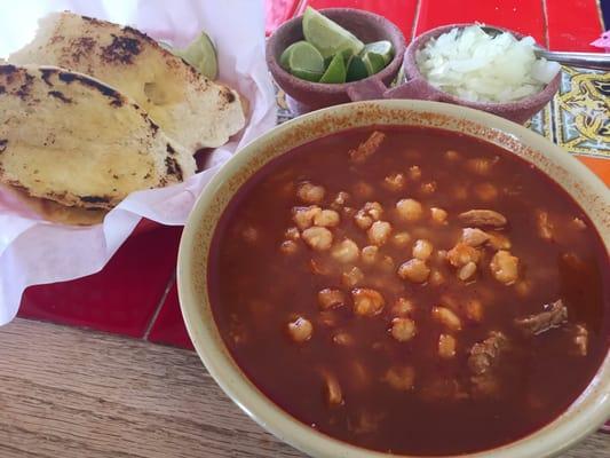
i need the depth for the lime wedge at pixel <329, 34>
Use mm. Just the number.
635
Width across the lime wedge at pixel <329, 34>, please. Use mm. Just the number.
20
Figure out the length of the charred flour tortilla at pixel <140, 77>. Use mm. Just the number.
129
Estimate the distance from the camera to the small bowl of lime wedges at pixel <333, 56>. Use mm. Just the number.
627
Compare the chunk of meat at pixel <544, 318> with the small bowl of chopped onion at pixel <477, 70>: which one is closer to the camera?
chunk of meat
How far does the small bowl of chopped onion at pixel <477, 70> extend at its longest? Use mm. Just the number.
94
